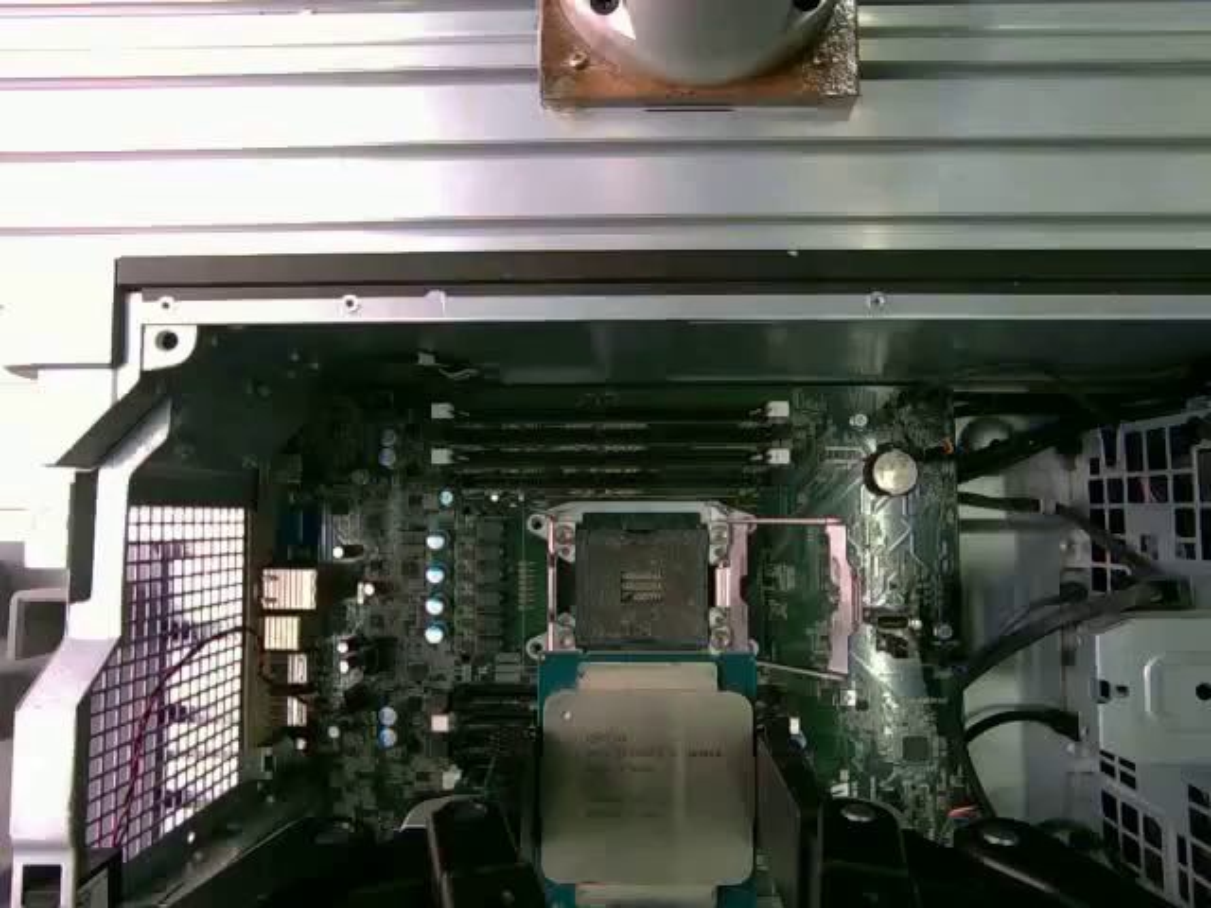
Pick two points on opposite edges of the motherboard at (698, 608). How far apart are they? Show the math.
Real span ≈ 28.3 cm
Opposite edges: (314, 607), (958, 609)
Span in the image = √((958 − 314)² + (609 − 607)²) = 644 px
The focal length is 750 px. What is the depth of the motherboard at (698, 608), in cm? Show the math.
Distance from the camera = focal length × real span / span in the image = 750 × 28.3 / 644 = 33.0 cm
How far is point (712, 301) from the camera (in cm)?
19.4
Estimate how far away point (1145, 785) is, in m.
0.305
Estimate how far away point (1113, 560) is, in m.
0.321
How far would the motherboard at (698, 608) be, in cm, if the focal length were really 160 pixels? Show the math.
Distance from the camera = focal length × real span / span in the image = 160 × 28.3 / 644 = 7.0 cm
